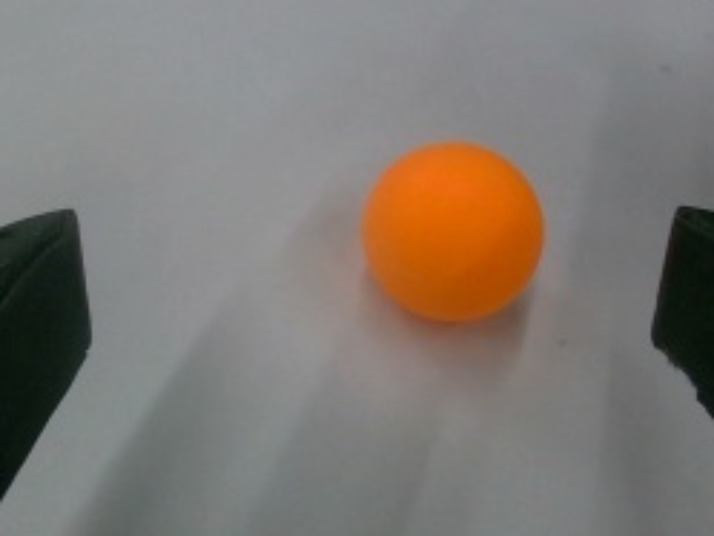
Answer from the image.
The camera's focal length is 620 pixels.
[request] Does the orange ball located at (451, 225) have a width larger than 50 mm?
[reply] No
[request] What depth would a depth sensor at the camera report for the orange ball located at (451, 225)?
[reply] About 124 mm
